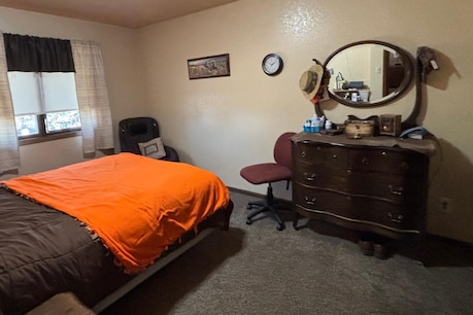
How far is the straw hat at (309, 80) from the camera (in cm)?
279.1
